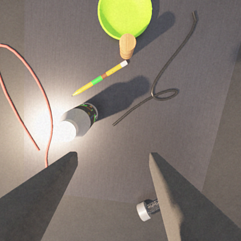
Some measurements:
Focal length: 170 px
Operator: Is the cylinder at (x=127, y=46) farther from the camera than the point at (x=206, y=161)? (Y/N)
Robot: N.
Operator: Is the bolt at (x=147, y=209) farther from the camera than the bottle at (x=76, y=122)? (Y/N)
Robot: Y.
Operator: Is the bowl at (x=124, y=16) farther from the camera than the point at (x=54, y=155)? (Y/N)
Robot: N.
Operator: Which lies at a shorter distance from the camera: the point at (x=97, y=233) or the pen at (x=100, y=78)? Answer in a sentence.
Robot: In the comparison between the point at (x=97, y=233) and the pen at (x=100, y=78), the closer to the camera is the pen at (x=100, y=78).
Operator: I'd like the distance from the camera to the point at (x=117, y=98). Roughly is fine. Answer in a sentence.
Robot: The point at (x=117, y=98) lies at roughly 36 cm from the camera.
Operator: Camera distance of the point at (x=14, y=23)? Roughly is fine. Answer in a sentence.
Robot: In camera coordinates, the point at (x=14, y=23) has a depth of 33 cm.
